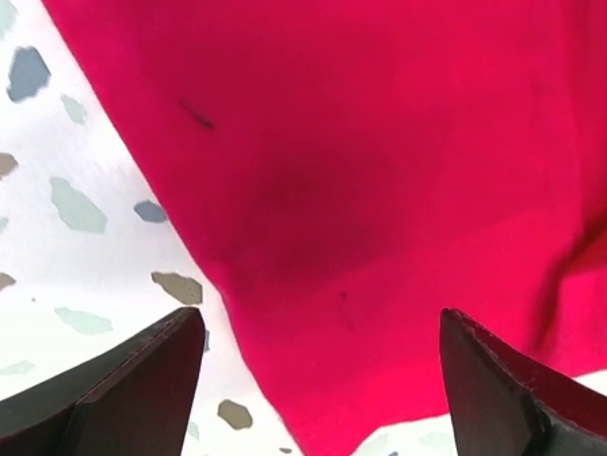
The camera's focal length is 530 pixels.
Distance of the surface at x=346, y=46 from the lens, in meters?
0.138 m
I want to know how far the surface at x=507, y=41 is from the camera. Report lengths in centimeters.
13.9 cm
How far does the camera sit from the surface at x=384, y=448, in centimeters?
24.4 cm
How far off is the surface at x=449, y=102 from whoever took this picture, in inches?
5.8 in
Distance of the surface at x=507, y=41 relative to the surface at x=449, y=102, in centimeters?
2.2 cm
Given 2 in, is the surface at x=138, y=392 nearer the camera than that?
nope
